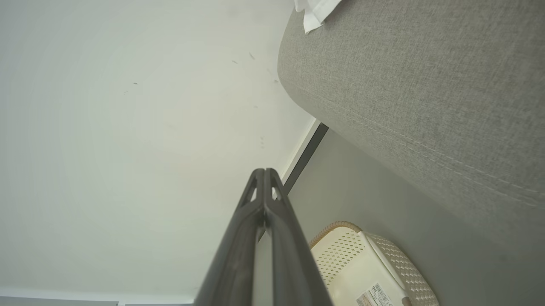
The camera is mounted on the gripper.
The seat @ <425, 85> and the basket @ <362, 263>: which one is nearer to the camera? The seat.
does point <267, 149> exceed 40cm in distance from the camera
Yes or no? Yes.
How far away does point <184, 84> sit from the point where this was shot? 54cm.
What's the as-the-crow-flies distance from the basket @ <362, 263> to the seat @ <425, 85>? 49cm.
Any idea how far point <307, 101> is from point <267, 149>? 39cm.
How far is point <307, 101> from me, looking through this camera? 34cm.
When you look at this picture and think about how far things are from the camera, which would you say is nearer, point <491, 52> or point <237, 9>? Point <491, 52>.
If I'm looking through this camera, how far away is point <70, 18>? 42cm.
